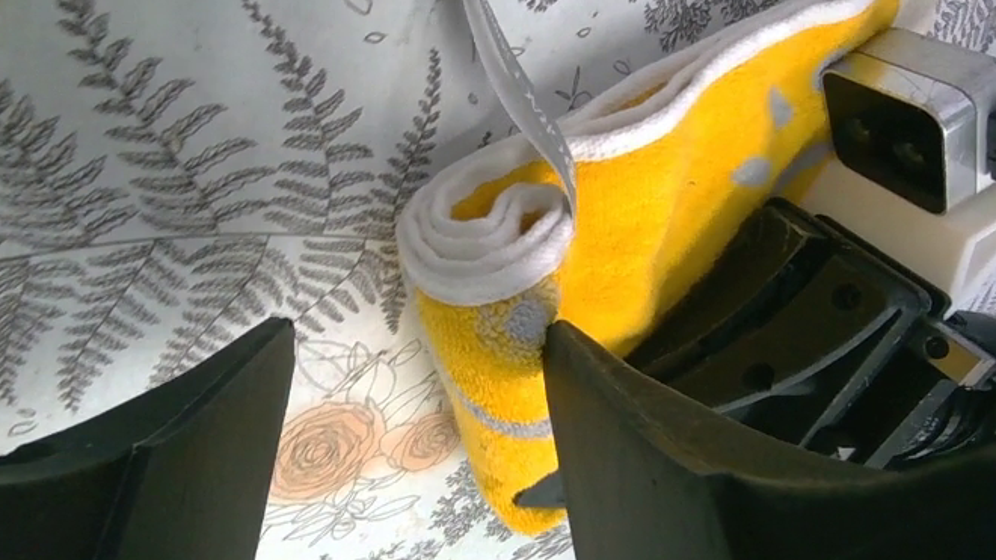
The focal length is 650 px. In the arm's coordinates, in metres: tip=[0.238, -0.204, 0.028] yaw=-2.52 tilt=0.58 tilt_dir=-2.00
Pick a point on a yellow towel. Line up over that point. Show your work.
Yellow towel: at (703, 135)
Going straight down, the gripper lands at: (369, 274)
Gap right in the image ≈ 0.092 m
Gap up in the image ≈ 0.027 m
Image right, in the arm's axes = (cos(yaw), sin(yaw)) = (cos(-2.52), sin(-2.52)) = (-0.813, -0.582)
Image up, in the arm's axes = (-sin(yaw), cos(yaw)) = (0.582, -0.813)
Move = gap right × image right + gap up × image up = 0.092 × (-0.813, -0.582) + 0.027 × (0.582, -0.813) = (-0.059, -0.075) m
Target = tip + move = (0.238, -0.204) + (-0.059, -0.075) = (0.179, -0.279) m
Distance to move = √((-0.059)² + (-0.075)²) = 0.095 m
Lined up before the move (within 0.02 m)? 0.095 ≥ 0.02, so no
